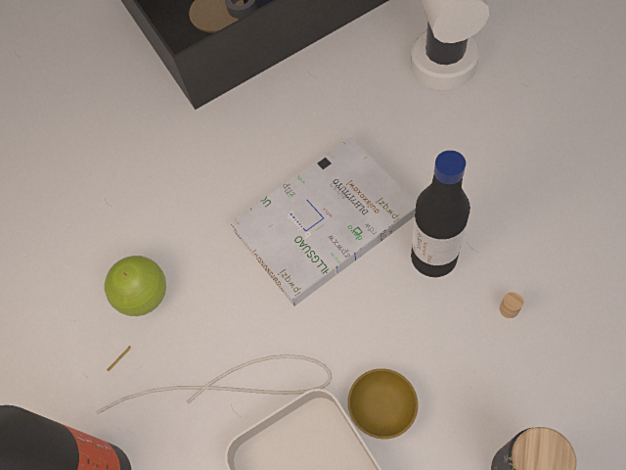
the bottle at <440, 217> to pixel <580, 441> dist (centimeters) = 30.1
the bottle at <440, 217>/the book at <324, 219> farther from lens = book
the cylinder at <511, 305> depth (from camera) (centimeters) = 79.6
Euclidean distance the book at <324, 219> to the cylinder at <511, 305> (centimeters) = 25.9
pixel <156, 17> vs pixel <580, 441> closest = pixel <580, 441>
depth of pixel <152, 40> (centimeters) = 102.7
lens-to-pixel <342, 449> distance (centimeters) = 76.5
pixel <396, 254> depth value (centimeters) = 87.1
